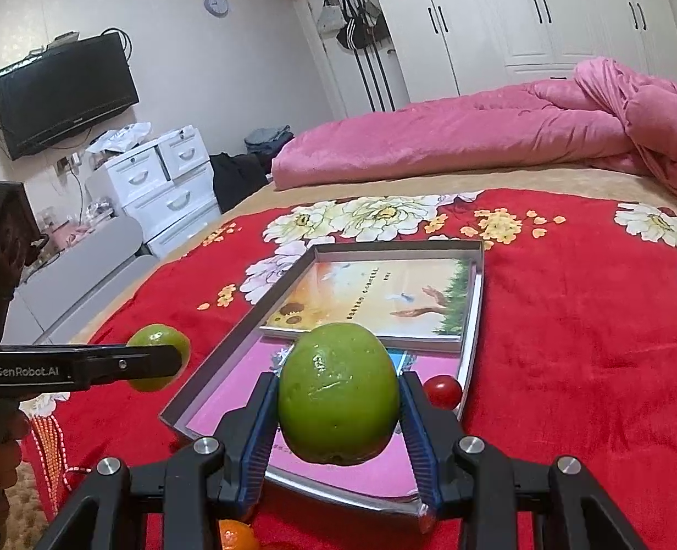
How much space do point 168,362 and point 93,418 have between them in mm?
251

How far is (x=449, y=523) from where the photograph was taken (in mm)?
147

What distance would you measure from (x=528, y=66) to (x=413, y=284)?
2.489m

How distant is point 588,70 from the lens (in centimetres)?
59.2

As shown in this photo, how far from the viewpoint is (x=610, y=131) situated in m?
0.485

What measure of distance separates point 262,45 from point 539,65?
2.221m

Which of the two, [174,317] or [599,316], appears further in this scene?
[174,317]

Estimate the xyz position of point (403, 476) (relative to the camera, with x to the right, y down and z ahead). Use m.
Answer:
(0.041, 0.127, 0.183)

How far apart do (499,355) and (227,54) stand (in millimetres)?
2703

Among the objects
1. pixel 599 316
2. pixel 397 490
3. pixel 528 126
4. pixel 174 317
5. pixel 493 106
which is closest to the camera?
pixel 397 490

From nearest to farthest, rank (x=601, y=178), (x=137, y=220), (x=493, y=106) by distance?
(x=601, y=178)
(x=493, y=106)
(x=137, y=220)

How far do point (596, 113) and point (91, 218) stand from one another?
1.746m

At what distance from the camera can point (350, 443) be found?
0.297ft

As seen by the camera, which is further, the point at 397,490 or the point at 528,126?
the point at 528,126

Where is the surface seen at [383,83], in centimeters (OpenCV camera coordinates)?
(44.4, -191.3, 295.0)

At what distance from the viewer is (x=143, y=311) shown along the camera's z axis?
0.481 metres

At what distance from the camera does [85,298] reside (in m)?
1.046

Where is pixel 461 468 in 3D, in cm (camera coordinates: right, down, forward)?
(3.0, 4.7, 6.9)

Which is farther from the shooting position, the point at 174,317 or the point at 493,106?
the point at 493,106

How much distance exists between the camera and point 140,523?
5.5cm

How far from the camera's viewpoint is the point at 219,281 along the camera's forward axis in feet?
1.620

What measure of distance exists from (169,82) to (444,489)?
2.340 meters

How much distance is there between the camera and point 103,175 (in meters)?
1.173
